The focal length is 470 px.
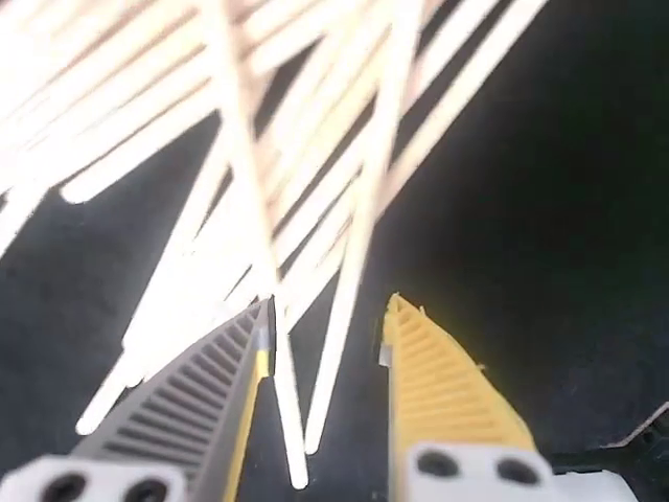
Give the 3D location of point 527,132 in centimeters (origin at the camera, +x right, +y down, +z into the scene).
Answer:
(5.6, -3.1, 13.1)

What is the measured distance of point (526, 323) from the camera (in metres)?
0.16

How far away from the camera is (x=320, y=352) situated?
0.16 metres

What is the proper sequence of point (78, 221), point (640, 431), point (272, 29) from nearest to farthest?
point (272, 29) → point (78, 221) → point (640, 431)

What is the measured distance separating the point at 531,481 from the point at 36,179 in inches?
5.47

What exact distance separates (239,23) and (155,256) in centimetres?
7.2

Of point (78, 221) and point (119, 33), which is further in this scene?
point (78, 221)

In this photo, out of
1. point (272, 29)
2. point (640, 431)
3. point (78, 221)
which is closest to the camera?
point (272, 29)

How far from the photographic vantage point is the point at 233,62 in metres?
0.12

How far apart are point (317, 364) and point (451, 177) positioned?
0.08 m

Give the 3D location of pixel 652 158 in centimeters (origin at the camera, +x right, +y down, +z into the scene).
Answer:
(9.2, -2.4, 13.3)

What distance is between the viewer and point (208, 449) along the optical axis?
0.267ft

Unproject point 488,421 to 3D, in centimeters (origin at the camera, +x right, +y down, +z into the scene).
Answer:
(2.9, 3.1, 8.5)

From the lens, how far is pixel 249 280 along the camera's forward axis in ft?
0.49

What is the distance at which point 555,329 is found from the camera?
0.16 metres

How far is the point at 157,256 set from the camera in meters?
0.15

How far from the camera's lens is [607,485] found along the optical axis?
0.611 ft

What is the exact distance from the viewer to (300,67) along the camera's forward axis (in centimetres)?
12.1

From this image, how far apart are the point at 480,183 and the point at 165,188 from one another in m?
0.09

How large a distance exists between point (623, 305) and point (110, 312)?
16.7 cm

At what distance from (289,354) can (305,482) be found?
0.204 feet

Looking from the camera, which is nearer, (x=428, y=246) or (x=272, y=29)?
(x=272, y=29)
